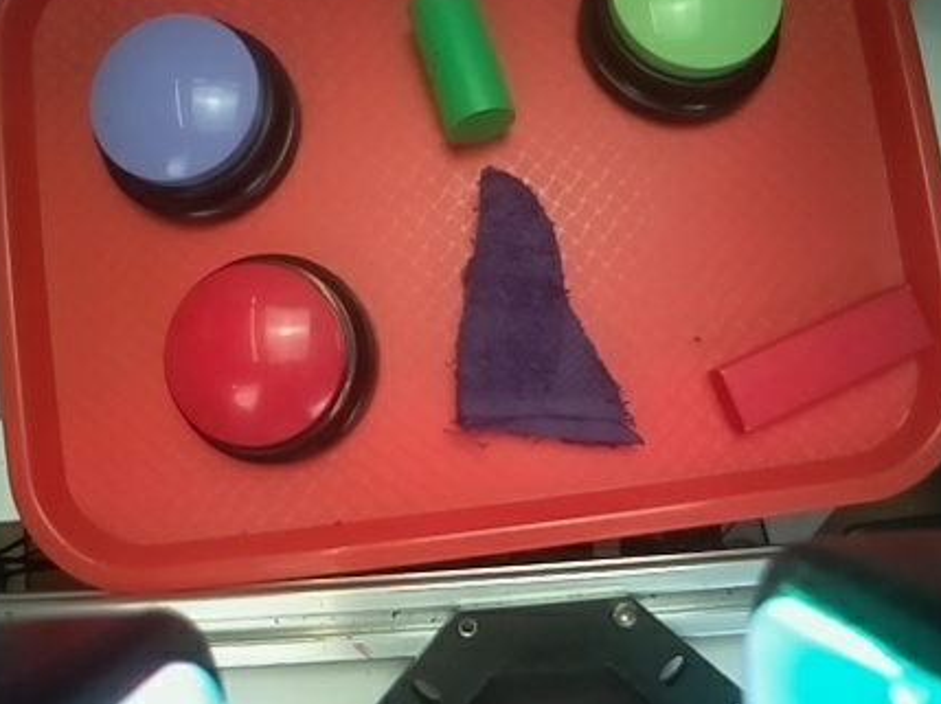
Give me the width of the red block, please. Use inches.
1.2 inches
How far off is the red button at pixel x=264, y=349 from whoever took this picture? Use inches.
10.9 inches
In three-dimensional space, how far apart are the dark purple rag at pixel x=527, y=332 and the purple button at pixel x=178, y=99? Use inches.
6.6 inches
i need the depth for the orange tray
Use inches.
11.7 inches
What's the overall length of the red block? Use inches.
3.7 inches
